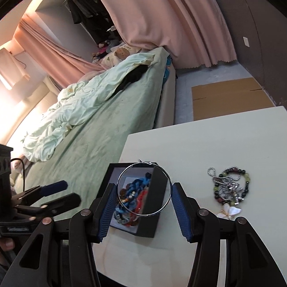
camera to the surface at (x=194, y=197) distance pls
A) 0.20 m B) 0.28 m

A) 0.20 m

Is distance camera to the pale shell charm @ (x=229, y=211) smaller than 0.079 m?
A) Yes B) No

B) No

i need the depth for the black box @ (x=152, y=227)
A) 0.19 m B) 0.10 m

A) 0.19 m

